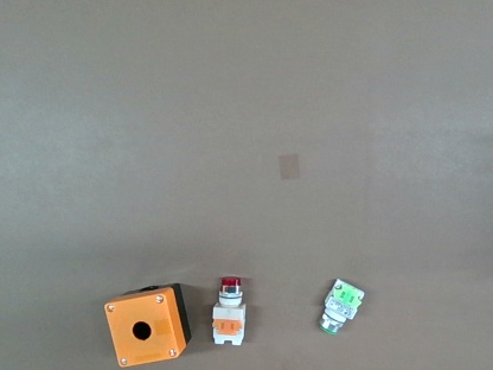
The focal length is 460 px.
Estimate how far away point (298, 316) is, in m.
0.584
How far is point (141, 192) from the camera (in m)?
0.562
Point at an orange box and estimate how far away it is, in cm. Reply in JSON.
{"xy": [147, 319], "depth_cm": 51.8}
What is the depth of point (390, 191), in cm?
56.5
